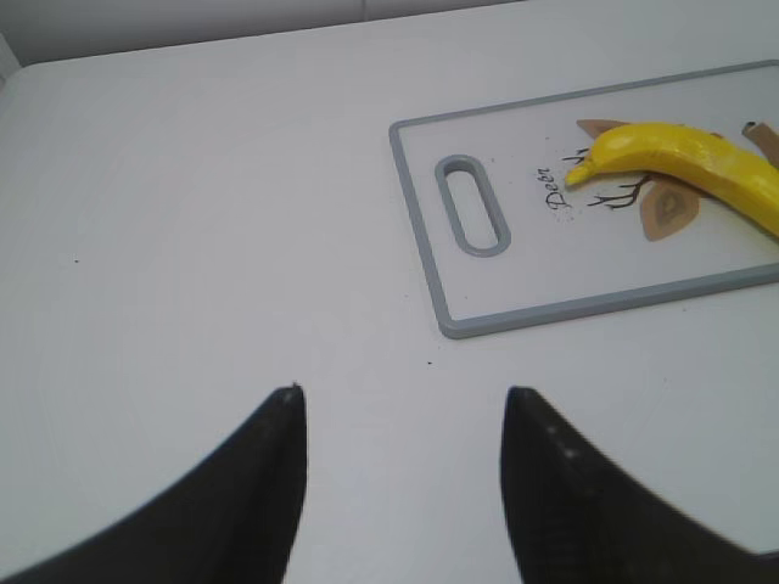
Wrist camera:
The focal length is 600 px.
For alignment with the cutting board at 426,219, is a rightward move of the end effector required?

Yep.

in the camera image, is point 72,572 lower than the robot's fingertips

Yep.

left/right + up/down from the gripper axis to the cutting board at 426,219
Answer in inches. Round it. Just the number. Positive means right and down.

[1, 2]

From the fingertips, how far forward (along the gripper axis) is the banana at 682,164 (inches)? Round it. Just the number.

13

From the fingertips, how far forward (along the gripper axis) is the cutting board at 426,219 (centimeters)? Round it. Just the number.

34

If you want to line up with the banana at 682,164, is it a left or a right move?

right

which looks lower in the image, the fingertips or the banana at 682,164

The fingertips.

